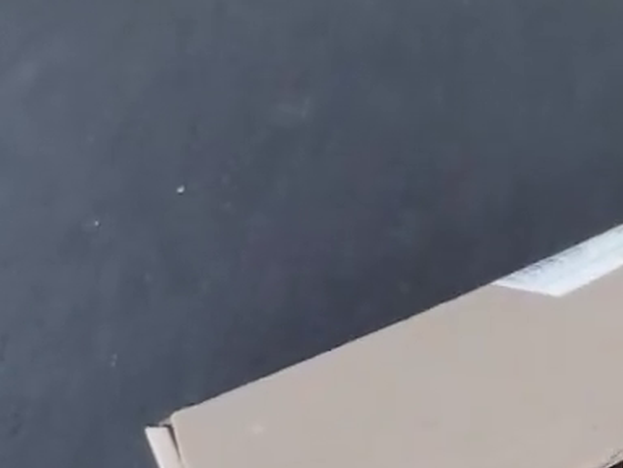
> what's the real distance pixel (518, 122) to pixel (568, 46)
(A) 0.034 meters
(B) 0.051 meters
B
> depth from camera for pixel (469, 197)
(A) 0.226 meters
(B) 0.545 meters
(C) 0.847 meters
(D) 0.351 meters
D
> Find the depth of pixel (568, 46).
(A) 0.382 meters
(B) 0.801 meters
A
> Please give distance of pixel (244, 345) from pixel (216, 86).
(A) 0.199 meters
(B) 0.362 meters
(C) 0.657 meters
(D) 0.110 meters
D
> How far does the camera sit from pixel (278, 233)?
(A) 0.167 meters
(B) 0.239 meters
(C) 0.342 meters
C
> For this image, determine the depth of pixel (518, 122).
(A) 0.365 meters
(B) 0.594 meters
A
